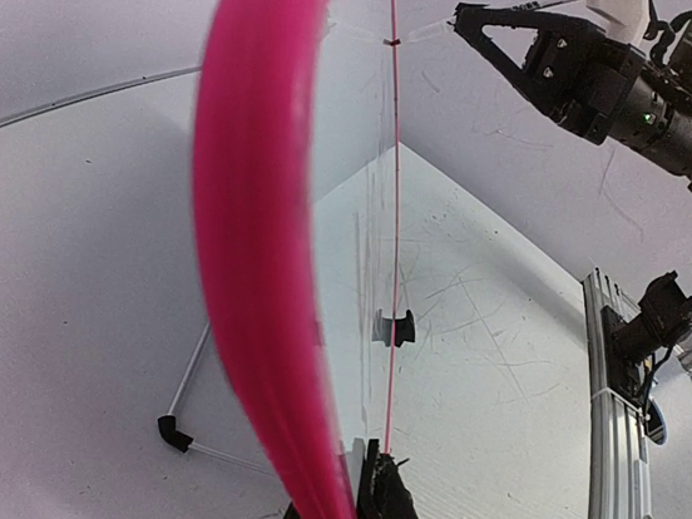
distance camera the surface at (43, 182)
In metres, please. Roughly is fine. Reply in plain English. In this image, the depth of the surface at (43, 182) is roughly 0.31 metres.
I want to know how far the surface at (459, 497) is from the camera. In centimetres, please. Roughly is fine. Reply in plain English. Along the camera's viewing axis, the surface at (459, 497) is 29 centimetres out.
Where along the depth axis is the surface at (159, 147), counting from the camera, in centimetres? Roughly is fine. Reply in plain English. The depth of the surface at (159, 147) is 42 centimetres.
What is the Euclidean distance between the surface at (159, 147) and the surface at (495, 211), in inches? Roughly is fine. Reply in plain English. A straight line from the surface at (159, 147) to the surface at (495, 211) would be 22 inches long.
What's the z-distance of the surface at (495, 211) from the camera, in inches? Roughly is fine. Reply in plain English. The range from the camera to the surface at (495, 211) is 29 inches.
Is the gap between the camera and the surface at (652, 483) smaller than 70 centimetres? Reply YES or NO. YES
